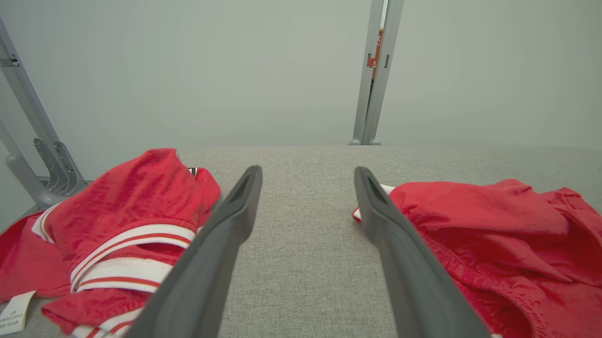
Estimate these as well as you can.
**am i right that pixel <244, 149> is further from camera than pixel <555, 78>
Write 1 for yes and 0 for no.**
0

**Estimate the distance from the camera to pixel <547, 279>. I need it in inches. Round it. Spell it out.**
Seven inches.

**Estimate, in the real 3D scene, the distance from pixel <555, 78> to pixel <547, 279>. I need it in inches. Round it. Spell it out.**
Thirty-three inches.

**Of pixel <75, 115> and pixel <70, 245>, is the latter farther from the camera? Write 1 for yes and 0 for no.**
0

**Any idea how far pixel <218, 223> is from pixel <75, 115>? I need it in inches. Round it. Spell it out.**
Thirty-six inches.

